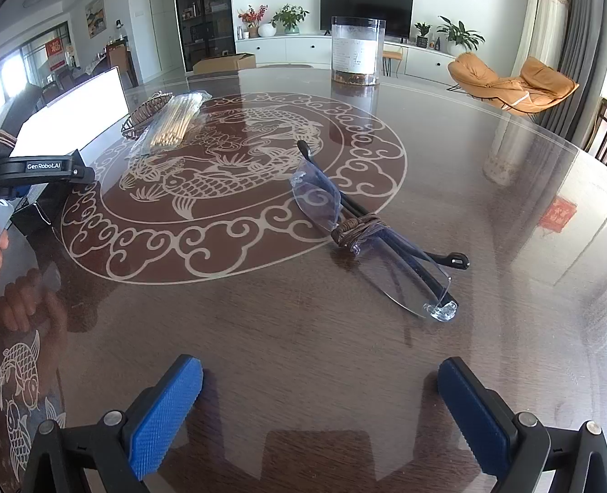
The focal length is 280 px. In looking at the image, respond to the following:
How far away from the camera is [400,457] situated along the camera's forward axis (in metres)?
0.081

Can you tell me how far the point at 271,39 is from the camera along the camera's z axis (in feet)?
7.787

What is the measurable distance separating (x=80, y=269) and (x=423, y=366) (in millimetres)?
226

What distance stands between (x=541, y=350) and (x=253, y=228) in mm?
185

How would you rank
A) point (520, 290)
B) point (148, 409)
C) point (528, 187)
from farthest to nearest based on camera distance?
point (528, 187)
point (520, 290)
point (148, 409)

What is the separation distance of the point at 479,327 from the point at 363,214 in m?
0.091

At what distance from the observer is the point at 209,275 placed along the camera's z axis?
0.147 m

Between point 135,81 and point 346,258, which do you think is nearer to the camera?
point 346,258

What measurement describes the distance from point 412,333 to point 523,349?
0.067 meters

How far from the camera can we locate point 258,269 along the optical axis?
0.147 m

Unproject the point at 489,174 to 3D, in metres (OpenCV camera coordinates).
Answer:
(0.172, -0.073, 0.214)

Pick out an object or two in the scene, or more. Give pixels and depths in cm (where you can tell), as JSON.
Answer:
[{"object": "glossy dark table", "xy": [313, 352], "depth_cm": 11.5}, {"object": "folded glasses", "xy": [372, 234]}]

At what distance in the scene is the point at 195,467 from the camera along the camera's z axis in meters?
0.080

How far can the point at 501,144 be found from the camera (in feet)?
0.877

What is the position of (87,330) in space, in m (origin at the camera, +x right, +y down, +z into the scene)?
(-0.129, 0.045, 0.124)

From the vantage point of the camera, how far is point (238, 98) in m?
0.360

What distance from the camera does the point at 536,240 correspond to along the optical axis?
0.157 m

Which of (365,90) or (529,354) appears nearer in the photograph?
(529,354)
